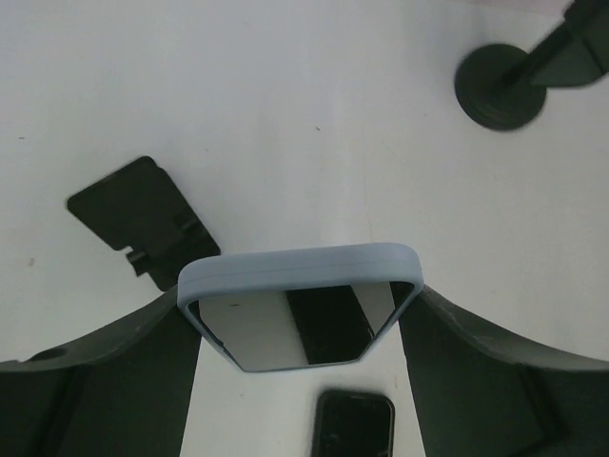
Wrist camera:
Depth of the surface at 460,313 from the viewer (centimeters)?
10.0 cm

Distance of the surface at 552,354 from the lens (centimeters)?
6.9 cm

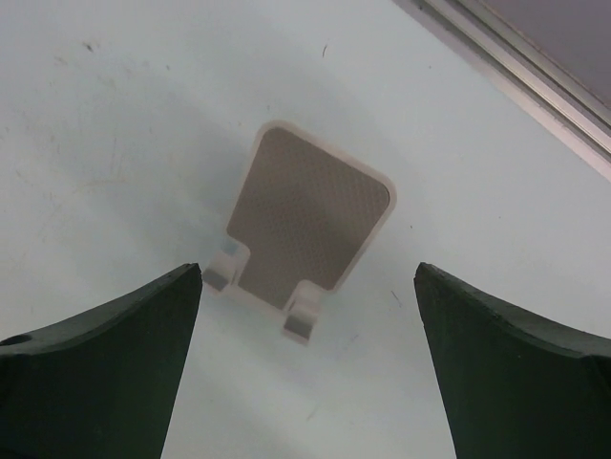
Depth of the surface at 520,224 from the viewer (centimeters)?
27.0 cm

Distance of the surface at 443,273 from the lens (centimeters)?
12.9 cm

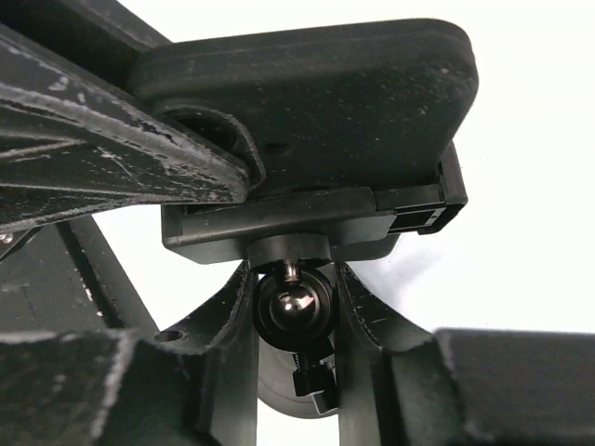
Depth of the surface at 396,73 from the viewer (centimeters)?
6.8 cm

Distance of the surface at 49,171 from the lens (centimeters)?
8.1 cm

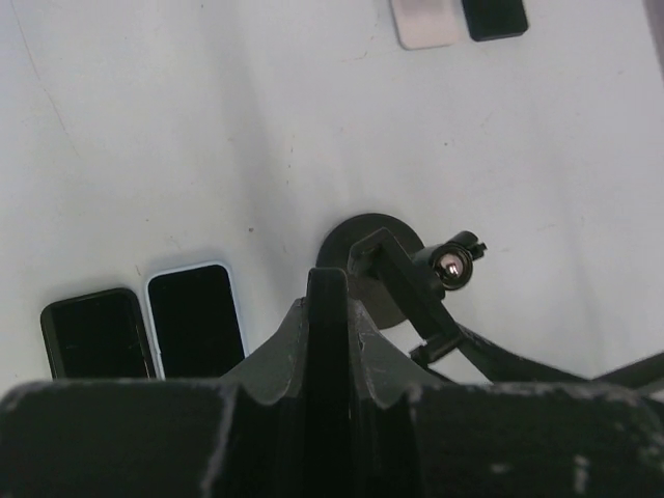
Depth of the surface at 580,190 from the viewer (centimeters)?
45.8 cm

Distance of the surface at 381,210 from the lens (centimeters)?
40.9 cm

